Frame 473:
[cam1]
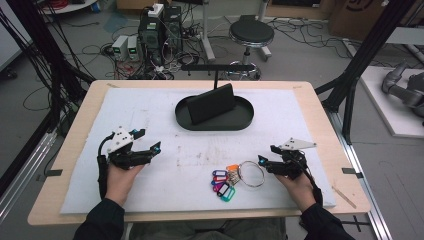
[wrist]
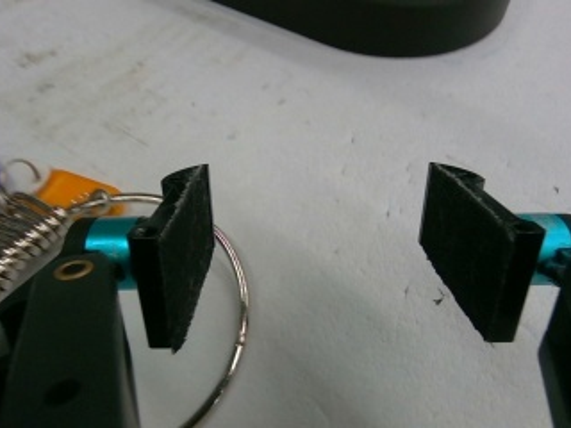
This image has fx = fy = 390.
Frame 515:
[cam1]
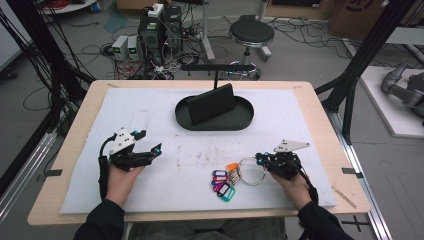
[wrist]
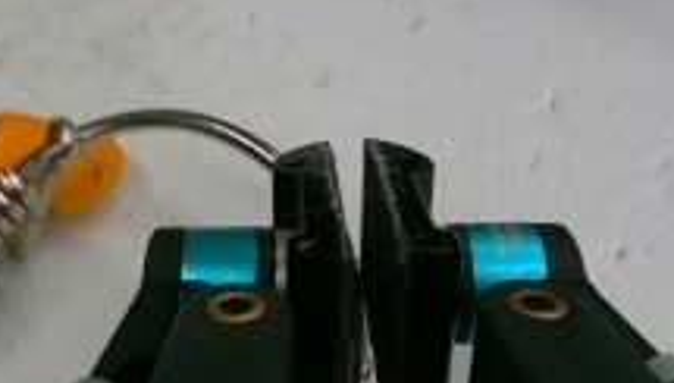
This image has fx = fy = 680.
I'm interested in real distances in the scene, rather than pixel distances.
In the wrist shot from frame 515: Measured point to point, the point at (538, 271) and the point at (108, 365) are 55 mm apart.
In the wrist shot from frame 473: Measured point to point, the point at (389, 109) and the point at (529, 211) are 77 mm apart.
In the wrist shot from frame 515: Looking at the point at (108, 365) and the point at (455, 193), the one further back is the point at (455, 193).
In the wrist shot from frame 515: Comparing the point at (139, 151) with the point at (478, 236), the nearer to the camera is the point at (478, 236).
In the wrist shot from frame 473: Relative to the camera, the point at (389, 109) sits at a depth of 191 mm.
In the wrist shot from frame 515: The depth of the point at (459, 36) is 184 mm.
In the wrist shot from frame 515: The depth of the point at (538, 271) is 90 mm.
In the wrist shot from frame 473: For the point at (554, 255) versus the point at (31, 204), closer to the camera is the point at (554, 255).
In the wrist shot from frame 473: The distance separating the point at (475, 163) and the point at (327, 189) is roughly 68 mm.
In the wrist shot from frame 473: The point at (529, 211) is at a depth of 156 mm.
